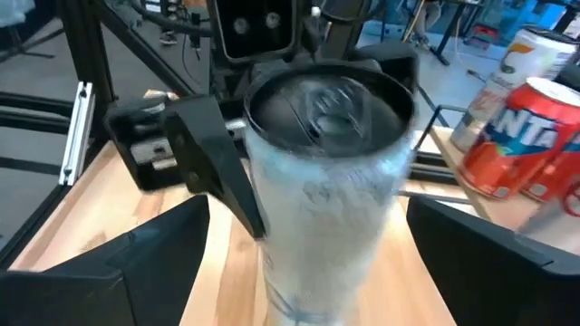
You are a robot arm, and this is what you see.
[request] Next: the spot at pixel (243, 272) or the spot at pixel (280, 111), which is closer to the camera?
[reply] The spot at pixel (280, 111)
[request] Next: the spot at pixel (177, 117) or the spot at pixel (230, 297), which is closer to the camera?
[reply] The spot at pixel (177, 117)
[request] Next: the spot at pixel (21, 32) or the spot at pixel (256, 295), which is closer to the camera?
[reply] The spot at pixel (256, 295)
